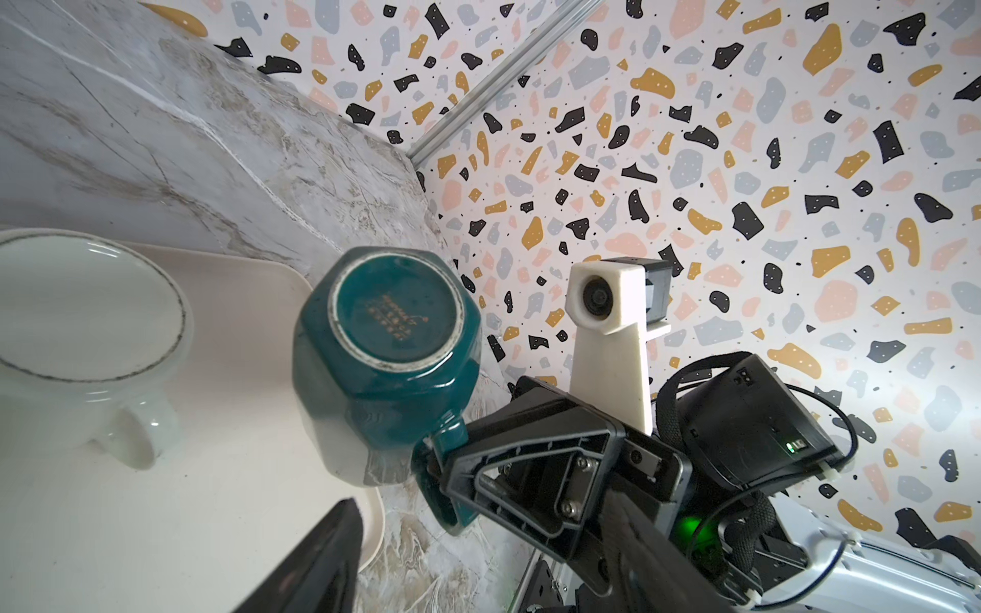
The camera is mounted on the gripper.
<question>Using clock directions with 12 straight ahead, is the white mug at pixel (97, 322) nearer 9 o'clock or 3 o'clock for someone behind the camera facing the same way?</question>
<answer>9 o'clock.</answer>
<question>Of left or right, which half of the picture contains the part of the beige tray at pixel (171, 537)?</question>
<answer>Left.</answer>
<question>If you stood behind the camera looking the way it points, which hand would be on the side of the beige tray at pixel (171, 537): left or right?</question>
<answer>Left.</answer>
<question>Suppose the white mug at pixel (97, 322) gets nudged to the left in the picture; would it end up more centred?</question>
<answer>No.</answer>
